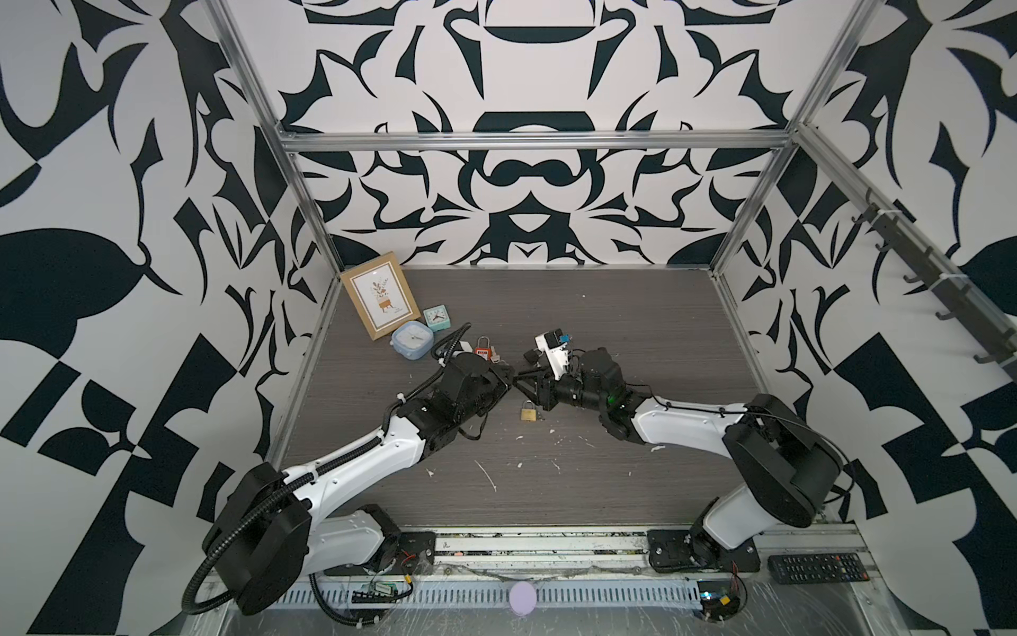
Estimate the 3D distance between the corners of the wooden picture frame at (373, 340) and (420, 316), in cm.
13.8
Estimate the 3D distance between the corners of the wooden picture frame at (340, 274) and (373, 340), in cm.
19.0
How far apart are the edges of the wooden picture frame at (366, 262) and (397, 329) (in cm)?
19.1
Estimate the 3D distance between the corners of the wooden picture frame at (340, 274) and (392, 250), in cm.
13.9
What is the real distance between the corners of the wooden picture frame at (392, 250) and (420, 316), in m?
0.190
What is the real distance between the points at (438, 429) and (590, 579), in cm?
42.9
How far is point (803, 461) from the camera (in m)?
0.476
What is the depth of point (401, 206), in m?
1.122
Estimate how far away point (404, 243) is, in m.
1.210
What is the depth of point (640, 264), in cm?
128.5
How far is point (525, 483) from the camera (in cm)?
84.9
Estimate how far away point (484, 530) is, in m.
0.788
